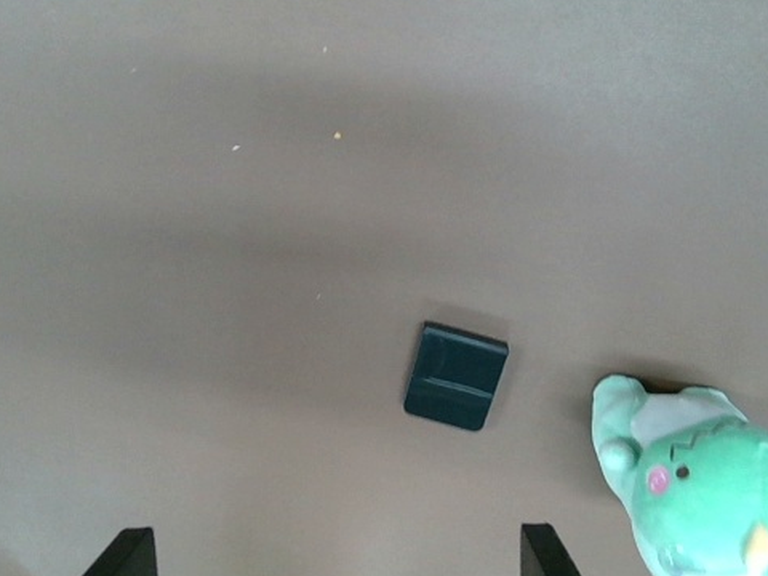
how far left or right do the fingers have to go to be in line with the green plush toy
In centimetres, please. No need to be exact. right: 20 centimeters
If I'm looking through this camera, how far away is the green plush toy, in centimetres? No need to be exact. approx. 35 centimeters
